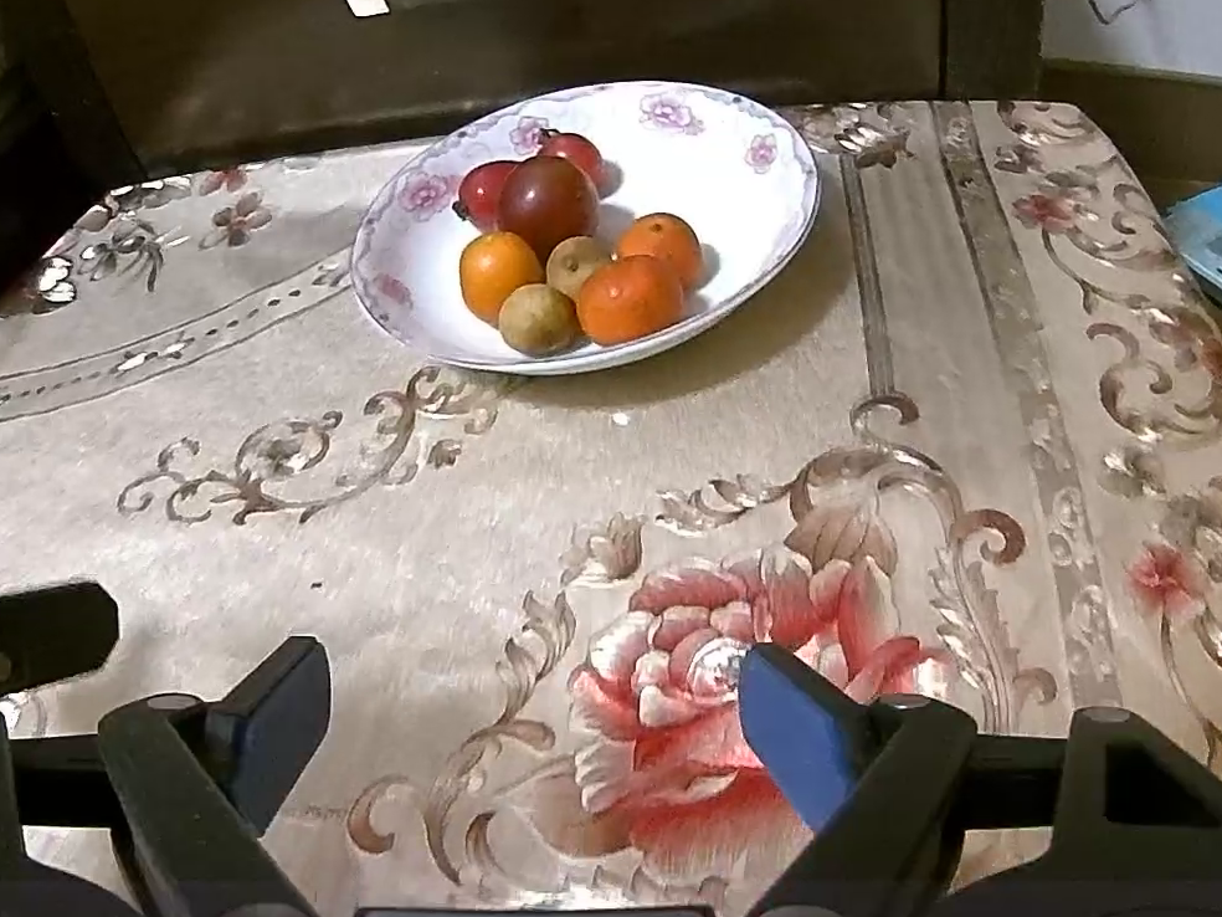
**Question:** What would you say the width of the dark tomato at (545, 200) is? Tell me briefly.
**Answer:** The dark tomato at (545, 200) measures 37 mm across.

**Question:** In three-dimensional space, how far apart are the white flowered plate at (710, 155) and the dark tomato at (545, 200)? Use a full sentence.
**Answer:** The estimated distance from the dark tomato at (545, 200) to the white flowered plate at (710, 155) is 85 mm.

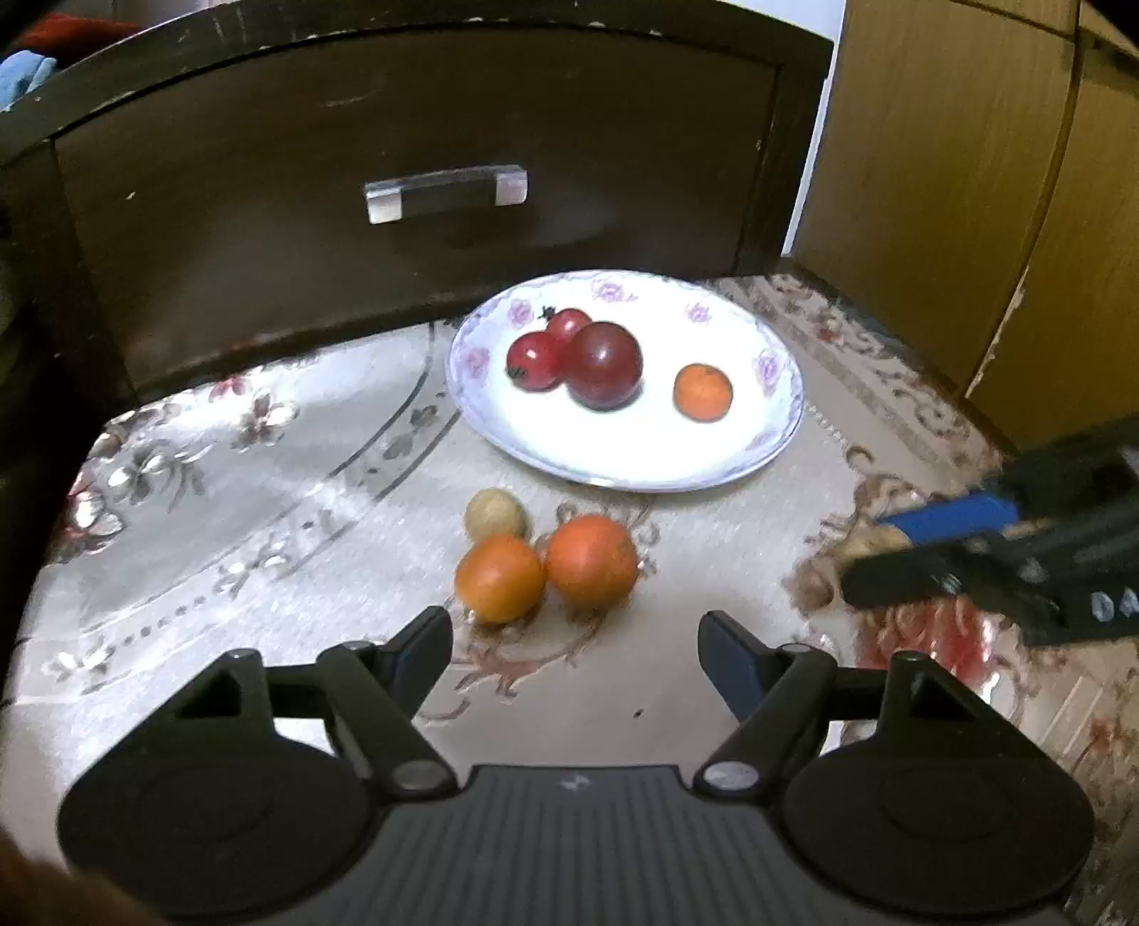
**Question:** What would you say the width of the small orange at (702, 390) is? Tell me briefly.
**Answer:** The small orange at (702, 390) measures 31 mm across.

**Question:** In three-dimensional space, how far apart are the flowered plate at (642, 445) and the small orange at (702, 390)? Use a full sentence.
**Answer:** The estimated distance from the small orange at (702, 390) to the flowered plate at (642, 445) is 41 mm.

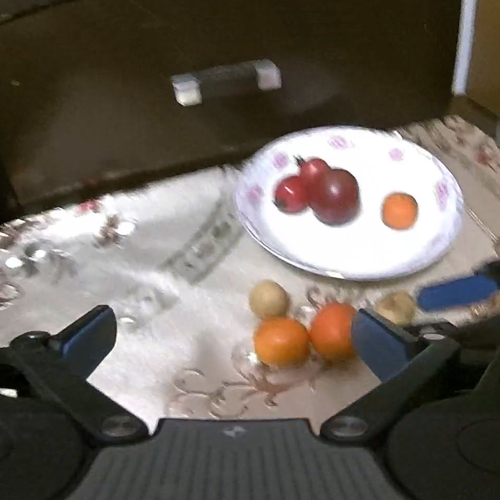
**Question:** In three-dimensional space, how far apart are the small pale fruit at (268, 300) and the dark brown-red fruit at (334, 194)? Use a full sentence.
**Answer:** The estimated distance from the dark brown-red fruit at (334, 194) to the small pale fruit at (268, 300) is 96 mm.

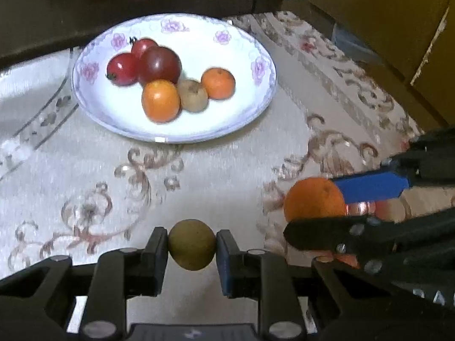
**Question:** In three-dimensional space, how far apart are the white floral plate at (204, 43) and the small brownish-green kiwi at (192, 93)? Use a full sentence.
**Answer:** The estimated distance from the small brownish-green kiwi at (192, 93) to the white floral plate at (204, 43) is 97 mm.

